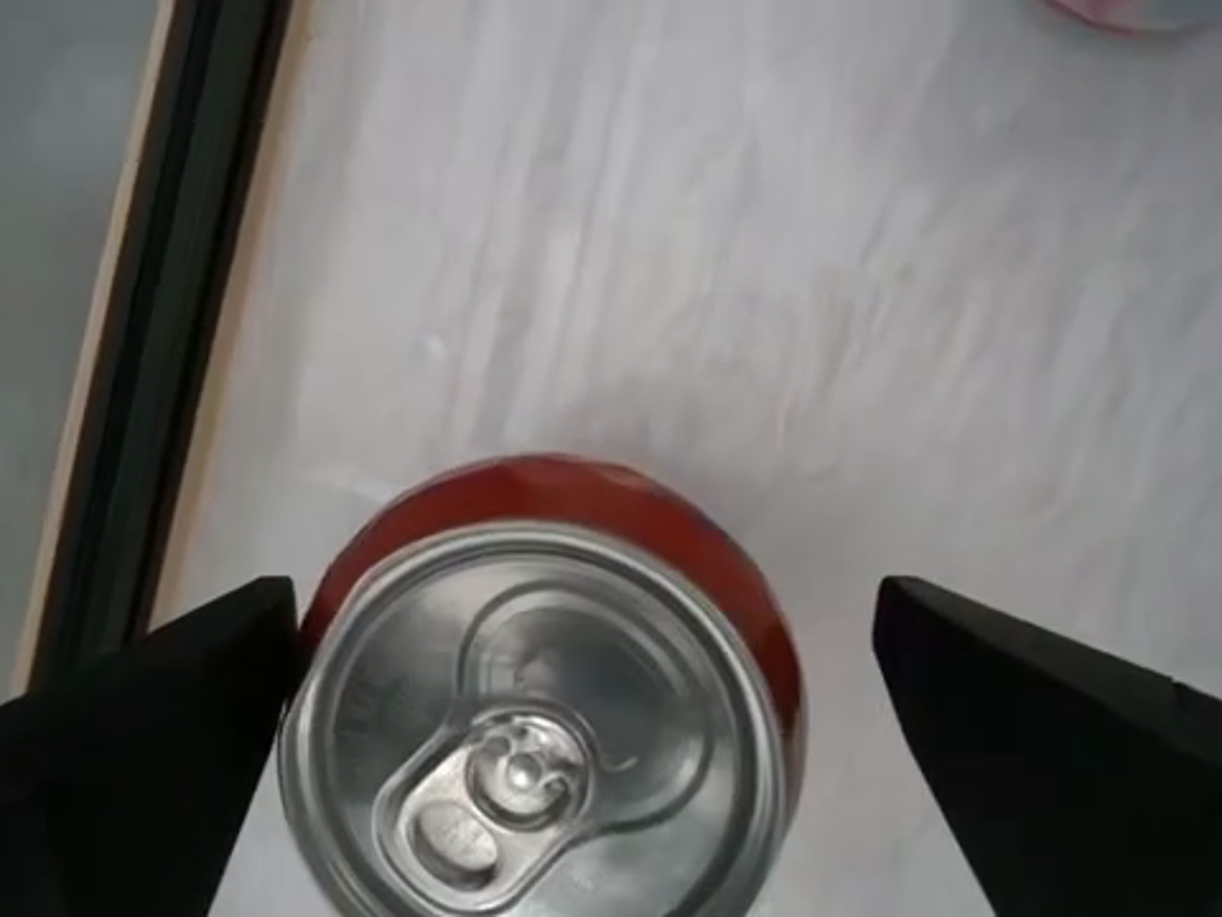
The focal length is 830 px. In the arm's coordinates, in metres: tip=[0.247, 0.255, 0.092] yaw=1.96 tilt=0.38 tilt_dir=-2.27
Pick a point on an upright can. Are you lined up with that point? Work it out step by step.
Upright can: pixel (543, 714)
Spot straight below the gripper: (577, 610)
Offset right in the picture ~ -0.002 m
Offset up in the picture ~ -0.010 m
Picture right, in the arm's axes = (cos(yaw), sin(yaw)) = (cos(1.96), sin(1.96)) = (-0.379, 0.925)
Picture up, in the arm's axes = (-sin(yaw), cos(yaw)) = (-0.925, -0.379)
Move = offset right * picture right + offset up * picture up = -0.002 * (-0.379, 0.925) + (-0.010) * (-0.925, -0.379) = (0.010, 0.002) m
New position = tip + move = (0.247, 0.255) + (0.010, 0.002) = (0.257, 0.257) m
Length of the move = sqrt(0.010**2 + 0.002**2) = 0.010 m
Lined up (within 0.02 m)? 0.010 < 0.02, so yes
